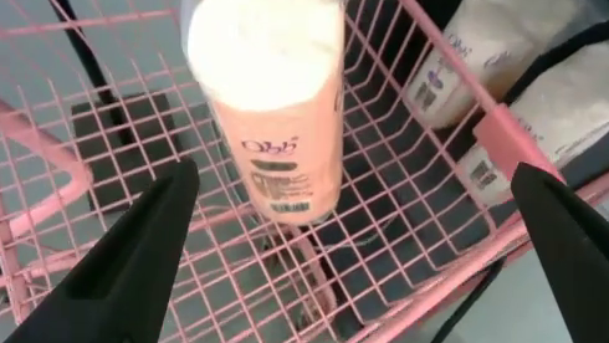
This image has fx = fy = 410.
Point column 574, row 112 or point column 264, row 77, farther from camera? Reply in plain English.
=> Point column 574, row 112 is more distant.
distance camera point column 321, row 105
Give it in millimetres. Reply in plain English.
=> It's roughly 198 mm from the lens.
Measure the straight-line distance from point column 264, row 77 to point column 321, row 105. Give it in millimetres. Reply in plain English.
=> Straight line: 31 mm.
